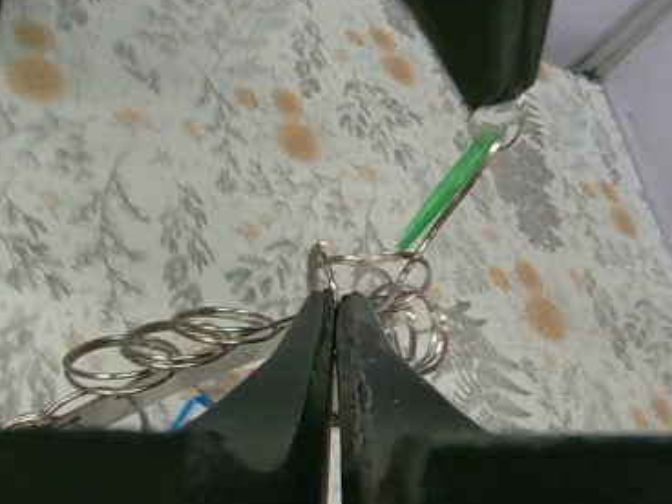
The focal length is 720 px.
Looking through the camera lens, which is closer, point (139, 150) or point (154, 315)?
point (154, 315)

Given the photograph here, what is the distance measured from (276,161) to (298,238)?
6.9 cm

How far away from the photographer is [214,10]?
1.998 ft

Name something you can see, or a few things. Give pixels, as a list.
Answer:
- green key [451, 198]

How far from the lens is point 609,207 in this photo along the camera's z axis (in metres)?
0.781

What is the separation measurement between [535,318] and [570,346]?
0.134 ft

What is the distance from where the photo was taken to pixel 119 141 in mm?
489

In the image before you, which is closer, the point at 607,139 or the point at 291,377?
the point at 291,377

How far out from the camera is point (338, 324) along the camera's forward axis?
12.5cm

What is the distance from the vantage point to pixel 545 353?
0.604m

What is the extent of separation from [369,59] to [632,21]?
0.430 metres

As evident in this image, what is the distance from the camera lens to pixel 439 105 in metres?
0.710

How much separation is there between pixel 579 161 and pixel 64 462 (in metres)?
0.824

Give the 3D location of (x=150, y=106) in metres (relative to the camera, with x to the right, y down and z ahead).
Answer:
(-0.136, -0.107, 0.520)

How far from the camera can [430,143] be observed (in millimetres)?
669

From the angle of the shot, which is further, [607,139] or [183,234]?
[607,139]

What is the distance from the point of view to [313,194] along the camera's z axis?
559 millimetres

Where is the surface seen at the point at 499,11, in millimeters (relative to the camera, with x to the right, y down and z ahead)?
(36, -52, 152)
